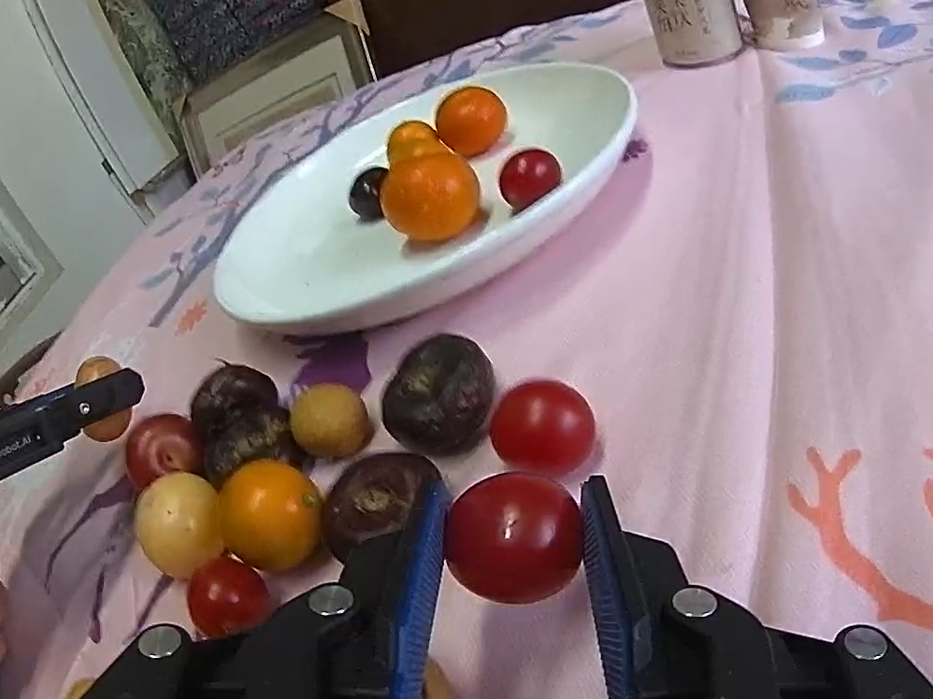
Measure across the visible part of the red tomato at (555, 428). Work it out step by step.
Physical span ≈ 3.0 cm
Edges: (493, 413), (595, 438)
Apparent span = √((595 − 493)² + (438 − 413)²) = 105 px
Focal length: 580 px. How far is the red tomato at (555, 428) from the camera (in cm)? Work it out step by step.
Depth = focal length × physical span / apparent span = 580 × 3.0 / 105 = 16.6 cm
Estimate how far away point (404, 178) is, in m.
0.258
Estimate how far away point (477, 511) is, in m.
0.111
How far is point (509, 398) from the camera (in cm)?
16.7
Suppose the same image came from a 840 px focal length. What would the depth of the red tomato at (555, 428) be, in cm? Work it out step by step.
Depth = focal length × physical span / apparent span = 840 × 3.0 / 105 = 24.0 cm
